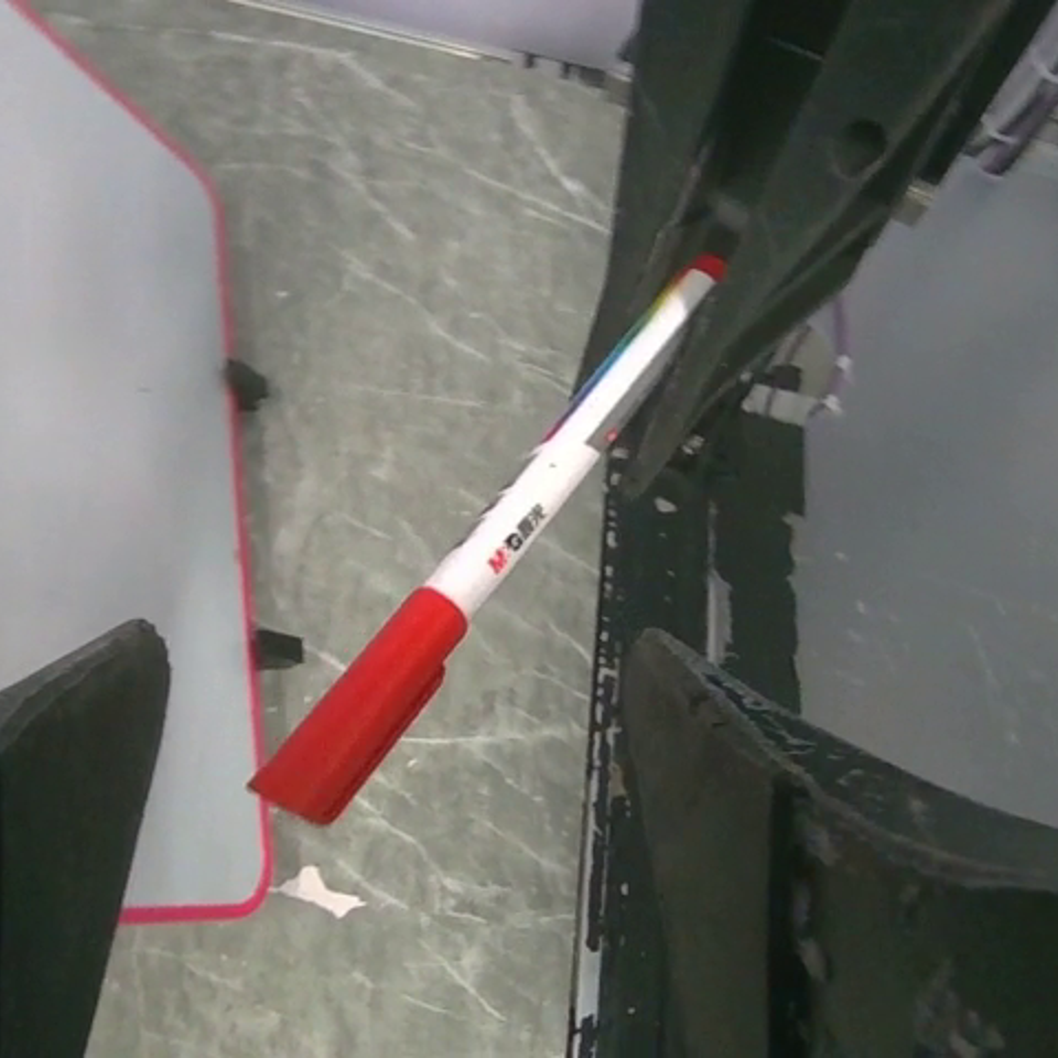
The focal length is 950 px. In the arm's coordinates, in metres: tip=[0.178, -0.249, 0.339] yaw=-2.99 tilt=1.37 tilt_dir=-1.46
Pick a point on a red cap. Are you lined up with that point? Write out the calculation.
Red cap: pixel (373, 717)
Going straight down, the gripper lands at: (394, 646)
Gap right in the picture ≈ -0.003 m
Gap up in the picture ≈ -0.013 m
Picture right, in the arm's axes = (cos(yaw), sin(yaw)) = (cos(-2.99), sin(-2.99)) = (-0.989, -0.151)
Picture up, in the arm's axes = (-sin(yaw), cos(yaw)) = (0.151, -0.989)
Move = gap right × picture right + gap up × picture up = -0.003 × (-0.989, -0.151) + (-0.013) × (0.151, -0.989) = (0.001, 0.013) m
Target = tip + move = (0.178, -0.249) + (0.001, 0.013) = (0.179, -0.236) m
Distance to move = √(0.001² + 0.013²) = 0.013 m
Lined up (within 0.02 m)? 0.013 < 0.02, so yes
